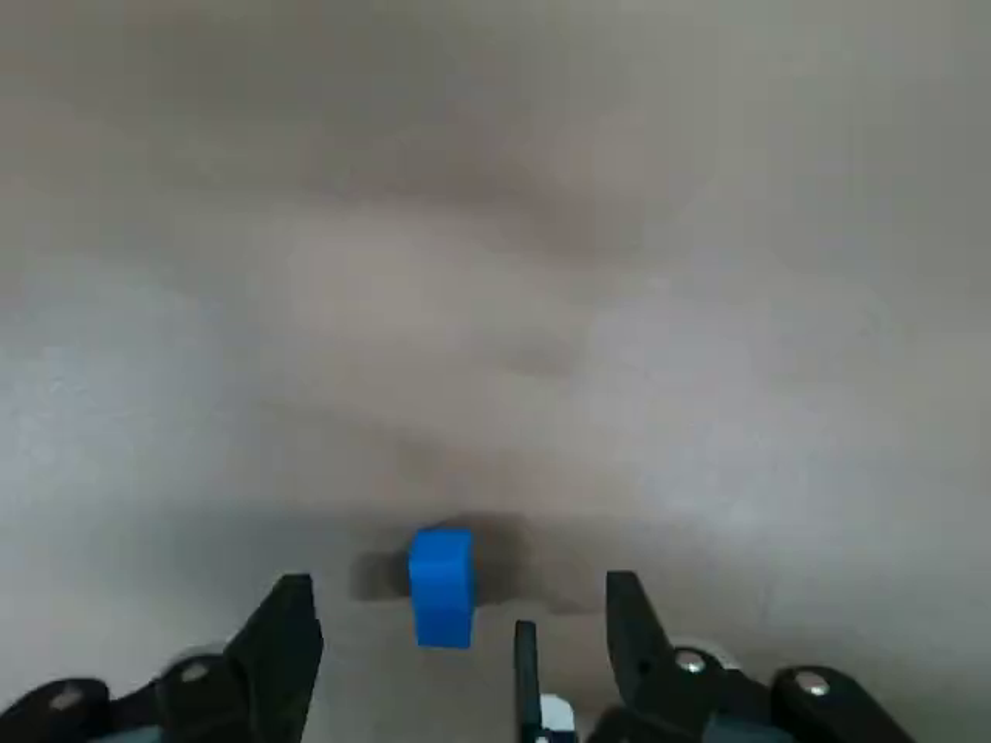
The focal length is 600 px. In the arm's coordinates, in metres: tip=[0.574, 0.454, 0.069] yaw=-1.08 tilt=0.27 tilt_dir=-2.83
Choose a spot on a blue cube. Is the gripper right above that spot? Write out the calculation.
Blue cube: at (442, 576)
Going straight down, the gripper lands at: (482, 465)
Gap right in the image ≈ -0.012 m
Gap up in the image ≈ -0.027 m
Image right, in the arm's axes = (cos(yaw), sin(yaw)) = (cos(-1.08), sin(-1.08)) = (0.471, -0.882)
Image up, in the arm's axes = (-sin(yaw), cos(yaw)) = (0.882, 0.471)
Move = gap right × image right + gap up × image up = -0.012 × (0.471, -0.882) + (-0.027) × (0.882, 0.471) = (-0.029, -0.002) m
Target = tip + move = (0.574, 0.454) + (-0.029, -0.002) = (0.545, 0.452) m
Distance to move = √((-0.029)² + (-0.002)²) = 0.029 m
Lined up (within 0.02 m)? 0.029 ≥ 0.02, so no
